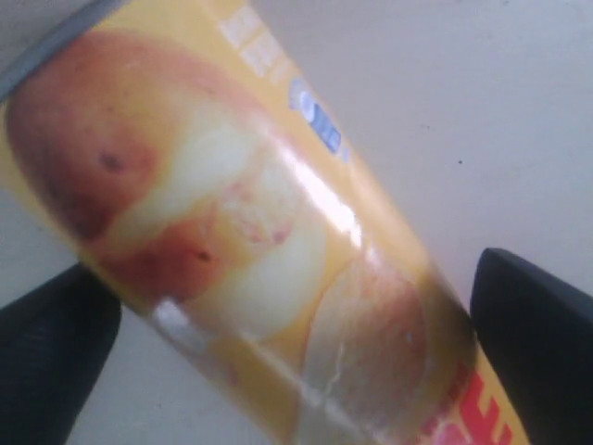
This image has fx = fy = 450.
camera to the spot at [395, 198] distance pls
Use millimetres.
167mm
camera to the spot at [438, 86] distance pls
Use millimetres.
163mm
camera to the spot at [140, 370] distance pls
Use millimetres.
158mm
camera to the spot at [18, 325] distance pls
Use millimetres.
81mm
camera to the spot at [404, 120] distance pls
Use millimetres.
163mm
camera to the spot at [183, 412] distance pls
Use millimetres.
165mm
